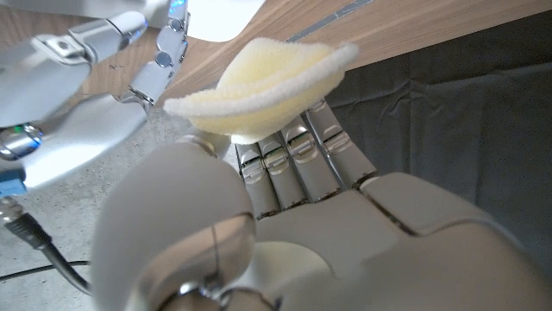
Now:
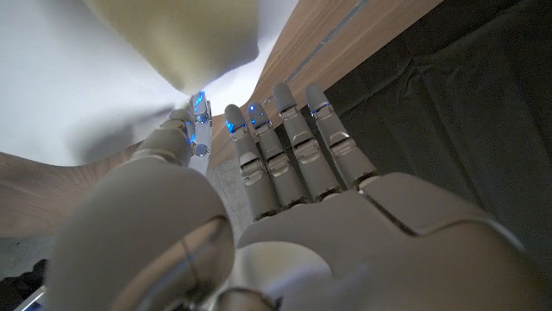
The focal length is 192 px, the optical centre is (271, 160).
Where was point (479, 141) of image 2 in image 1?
[430, 179]
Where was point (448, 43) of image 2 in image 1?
[444, 81]
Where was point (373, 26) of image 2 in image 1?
[389, 25]
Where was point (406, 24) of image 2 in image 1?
[418, 44]
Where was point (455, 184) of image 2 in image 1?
hidden
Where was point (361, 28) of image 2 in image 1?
[378, 21]
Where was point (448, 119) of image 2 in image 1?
[415, 150]
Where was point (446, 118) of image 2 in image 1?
[414, 149]
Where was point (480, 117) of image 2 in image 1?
[440, 159]
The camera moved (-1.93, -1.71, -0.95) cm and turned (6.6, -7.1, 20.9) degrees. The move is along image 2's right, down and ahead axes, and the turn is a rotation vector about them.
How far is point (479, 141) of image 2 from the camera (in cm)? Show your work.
In image 1: (430, 179)
Lens distortion: small
With the camera's turn undone = (430, 179) rotated by (-6.6, 7.1, -20.9) degrees = (475, 134)
Shift in y = 134 - 141 = -7 px, too small to triangulate
Estimated depth ≈ 37.5 cm
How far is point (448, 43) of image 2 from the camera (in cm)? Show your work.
In image 1: (444, 81)
Lens distortion: small, but non-square pixels can throw off triangulation
Estimated depth ≈ 36.3 cm
